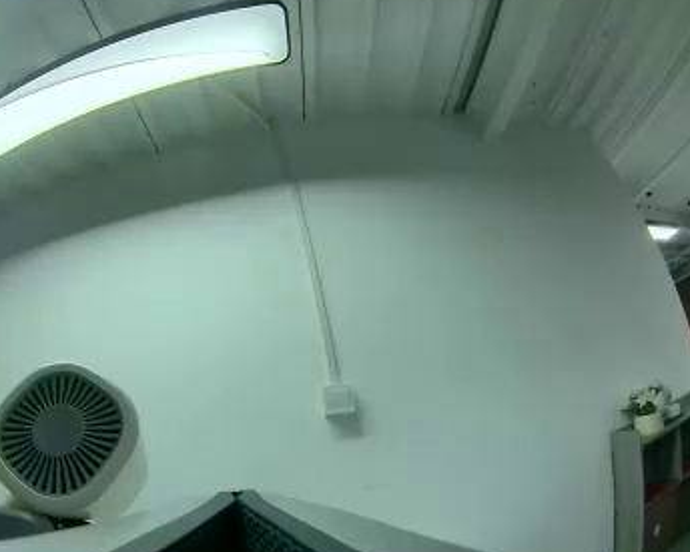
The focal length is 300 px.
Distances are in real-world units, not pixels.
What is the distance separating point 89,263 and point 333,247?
98.0 cm

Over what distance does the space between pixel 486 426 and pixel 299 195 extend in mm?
1010

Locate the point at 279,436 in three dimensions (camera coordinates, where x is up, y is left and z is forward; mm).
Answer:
(-450, 166, 763)

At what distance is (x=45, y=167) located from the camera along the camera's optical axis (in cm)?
105.2

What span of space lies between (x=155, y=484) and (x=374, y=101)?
5.823 ft

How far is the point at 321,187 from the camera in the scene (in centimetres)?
121.2

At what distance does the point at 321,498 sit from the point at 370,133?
4.692 feet

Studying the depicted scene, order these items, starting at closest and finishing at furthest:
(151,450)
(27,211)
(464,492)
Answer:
1. (151,450)
2. (464,492)
3. (27,211)

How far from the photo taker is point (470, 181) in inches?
52.04

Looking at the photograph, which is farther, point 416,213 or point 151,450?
point 416,213

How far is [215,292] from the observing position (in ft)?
3.133

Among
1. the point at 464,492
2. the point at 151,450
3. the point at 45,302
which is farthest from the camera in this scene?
the point at 45,302

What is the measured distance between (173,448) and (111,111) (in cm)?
139.2

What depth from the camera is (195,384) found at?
798mm

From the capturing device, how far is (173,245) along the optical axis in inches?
40.53

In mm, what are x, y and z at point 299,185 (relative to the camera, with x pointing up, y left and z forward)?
(356, 164, 1209)

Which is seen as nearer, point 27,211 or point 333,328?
point 333,328

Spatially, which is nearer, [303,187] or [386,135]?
[303,187]

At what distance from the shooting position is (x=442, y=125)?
1.492 meters

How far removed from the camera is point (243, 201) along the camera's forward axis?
3.775 feet

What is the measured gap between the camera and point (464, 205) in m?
1.250

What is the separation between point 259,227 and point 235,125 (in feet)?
1.978

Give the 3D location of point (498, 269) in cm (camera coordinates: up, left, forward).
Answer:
(3.6, -55.1, 112.6)
